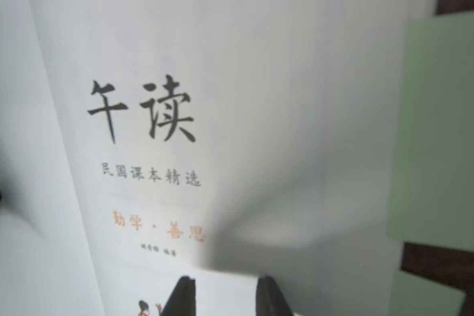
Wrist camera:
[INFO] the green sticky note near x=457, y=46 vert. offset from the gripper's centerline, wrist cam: Up 78 mm
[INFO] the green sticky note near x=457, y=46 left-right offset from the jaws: Right 49 mm
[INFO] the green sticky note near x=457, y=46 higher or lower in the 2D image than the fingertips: Higher
